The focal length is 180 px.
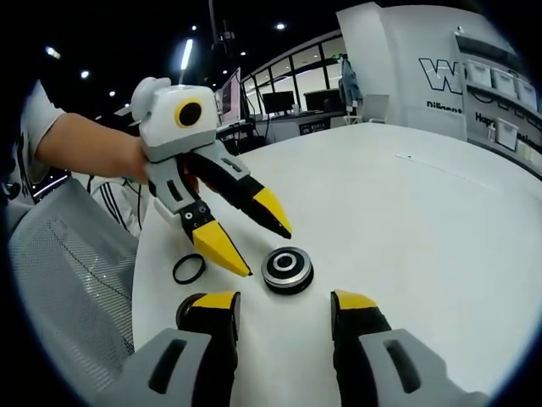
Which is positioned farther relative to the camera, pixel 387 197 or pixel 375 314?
pixel 387 197

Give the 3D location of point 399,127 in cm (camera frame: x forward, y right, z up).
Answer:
(72.3, 64.0, 43.0)

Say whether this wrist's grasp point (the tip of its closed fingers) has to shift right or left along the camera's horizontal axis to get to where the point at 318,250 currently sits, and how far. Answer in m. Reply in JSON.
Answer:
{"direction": "right", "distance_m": 0.035}

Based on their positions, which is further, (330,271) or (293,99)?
(293,99)

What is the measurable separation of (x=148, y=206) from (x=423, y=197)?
59.9 centimetres

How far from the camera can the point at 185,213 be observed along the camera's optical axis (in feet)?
0.398

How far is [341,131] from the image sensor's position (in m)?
0.727

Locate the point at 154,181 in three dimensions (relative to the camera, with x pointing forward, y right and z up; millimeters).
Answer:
(125, -105, 24)

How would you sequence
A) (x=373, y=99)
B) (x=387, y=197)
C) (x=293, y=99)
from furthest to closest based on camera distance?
(x=293, y=99)
(x=373, y=99)
(x=387, y=197)

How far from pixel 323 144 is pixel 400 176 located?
0.314 m

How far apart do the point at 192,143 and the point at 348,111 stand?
228.1 cm

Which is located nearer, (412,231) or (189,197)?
(189,197)

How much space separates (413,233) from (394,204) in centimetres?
6.1

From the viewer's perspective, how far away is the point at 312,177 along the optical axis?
328 millimetres

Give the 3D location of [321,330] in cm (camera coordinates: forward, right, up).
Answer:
(10.3, 3.0, -8.5)

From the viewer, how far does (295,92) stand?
319.1 centimetres

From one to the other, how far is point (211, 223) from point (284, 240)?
0.093 meters

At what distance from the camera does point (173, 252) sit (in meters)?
0.212

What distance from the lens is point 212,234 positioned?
121mm

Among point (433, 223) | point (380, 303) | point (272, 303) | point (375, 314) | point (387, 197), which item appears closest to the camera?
point (375, 314)

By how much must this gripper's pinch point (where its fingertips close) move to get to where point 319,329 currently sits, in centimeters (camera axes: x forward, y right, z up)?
(-2.1, 2.5, -2.3)

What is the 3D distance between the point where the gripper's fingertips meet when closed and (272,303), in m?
0.018

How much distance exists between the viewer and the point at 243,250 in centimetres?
19.3

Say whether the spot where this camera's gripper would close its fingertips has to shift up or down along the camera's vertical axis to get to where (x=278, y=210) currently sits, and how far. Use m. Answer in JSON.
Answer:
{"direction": "up", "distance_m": 0.060}

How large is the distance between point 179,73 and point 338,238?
13.701ft

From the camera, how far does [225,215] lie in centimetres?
26.7

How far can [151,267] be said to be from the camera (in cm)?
18.9
